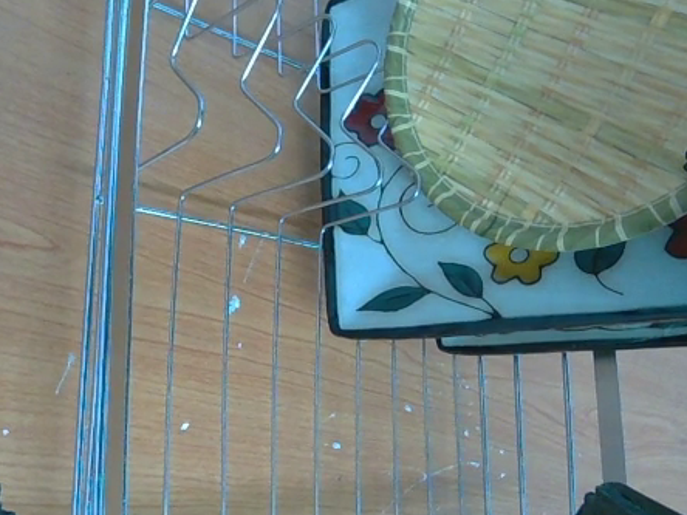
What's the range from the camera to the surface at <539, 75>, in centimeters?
It's about 30.6 cm away.
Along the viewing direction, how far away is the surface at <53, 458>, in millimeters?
About 254 mm.
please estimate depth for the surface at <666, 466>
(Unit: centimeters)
Somewhere near 64.7 cm.
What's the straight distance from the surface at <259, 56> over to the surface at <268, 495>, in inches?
roughly 10.3 in
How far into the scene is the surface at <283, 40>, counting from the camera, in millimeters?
It's roughly 393 mm from the lens.
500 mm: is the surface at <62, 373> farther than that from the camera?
no
